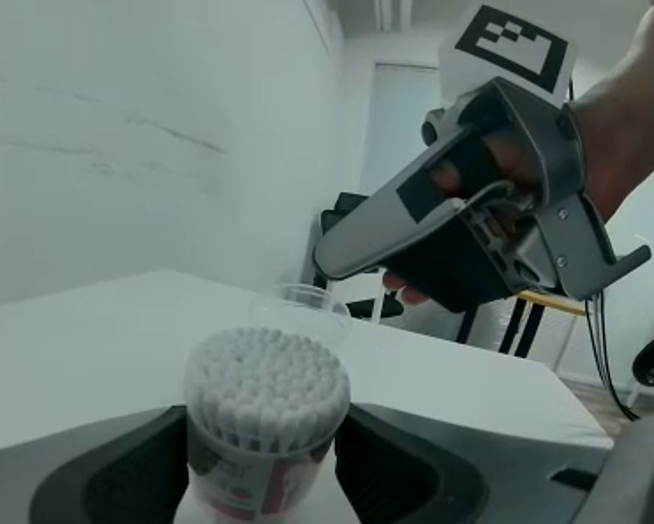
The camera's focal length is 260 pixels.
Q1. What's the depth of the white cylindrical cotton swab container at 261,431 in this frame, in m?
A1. 0.057m.

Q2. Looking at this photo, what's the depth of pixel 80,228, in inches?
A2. 14.8in.

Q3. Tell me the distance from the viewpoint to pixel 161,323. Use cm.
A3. 23.3cm.

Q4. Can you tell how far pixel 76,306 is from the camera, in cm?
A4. 20.8cm.

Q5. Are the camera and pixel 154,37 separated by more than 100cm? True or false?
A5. False.

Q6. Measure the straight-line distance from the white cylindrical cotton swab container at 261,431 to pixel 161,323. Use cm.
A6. 23.4cm.

